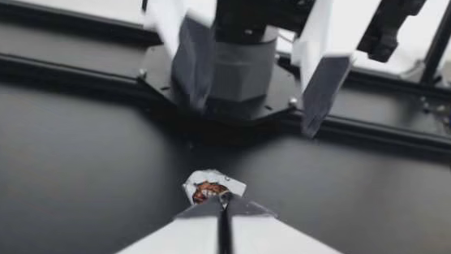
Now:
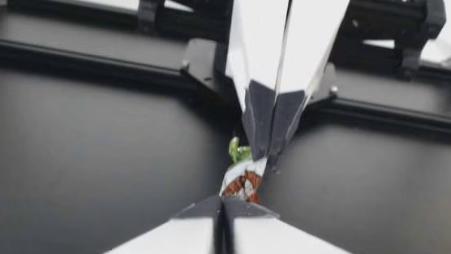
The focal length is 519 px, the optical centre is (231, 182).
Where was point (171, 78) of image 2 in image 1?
[128, 87]
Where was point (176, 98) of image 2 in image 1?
[133, 108]
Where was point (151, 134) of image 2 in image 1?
[105, 145]
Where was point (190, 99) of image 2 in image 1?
[147, 109]
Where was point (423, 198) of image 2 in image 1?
[382, 212]
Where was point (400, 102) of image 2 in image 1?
[360, 114]
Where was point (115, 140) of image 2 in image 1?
[67, 152]
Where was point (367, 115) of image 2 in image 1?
[327, 127]
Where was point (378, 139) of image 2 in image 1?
[338, 151]
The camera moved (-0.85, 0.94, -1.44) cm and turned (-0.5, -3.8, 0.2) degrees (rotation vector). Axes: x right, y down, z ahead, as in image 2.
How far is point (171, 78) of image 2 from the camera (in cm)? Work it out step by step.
Same point in image 1: (128, 87)
Lens distortion: small
Without the rotation = (128, 87) rotated by (0.5, 3.8, -0.2) degrees = (163, 84)
Disparity in x = 163 - 171 = -8 px, too small to triangulate
Depth by eye ≈ 64.4 cm
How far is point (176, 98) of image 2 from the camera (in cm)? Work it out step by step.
Same point in image 1: (133, 108)
Lens distortion: small
Without the rotation = (133, 108) rotated by (0.5, 3.8, -0.2) degrees = (168, 104)
Disparity in x = 168 - 176 = -8 px, too small to triangulate
Depth by eye ≈ 62.6 cm
